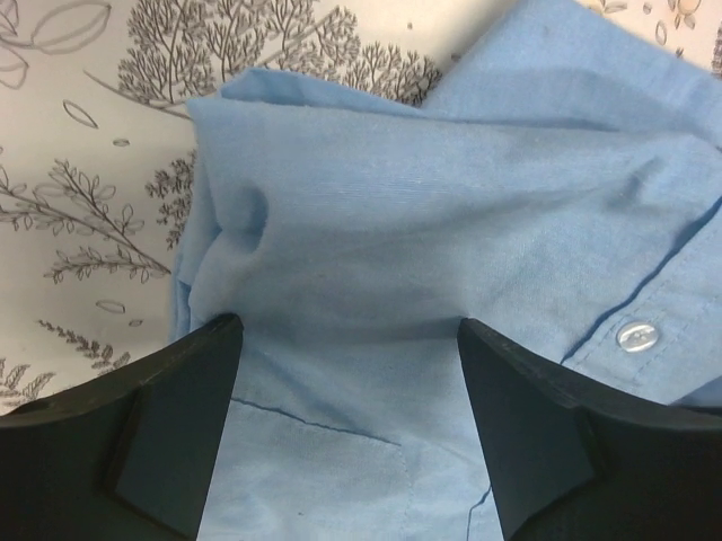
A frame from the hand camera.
### For alignment with the gripper, which side of the frame should the blue cloth at (x=539, y=203) be shifted toward?
Left.

### In which direction, left or right, would the button at (x=637, y=337) need to slide to be horizontally centred in this wrist-camera image?
Left.

### Which vertical direction in the frame gets the button at (x=637, y=337) over to the blue cloth at (x=539, y=203)?
Up.

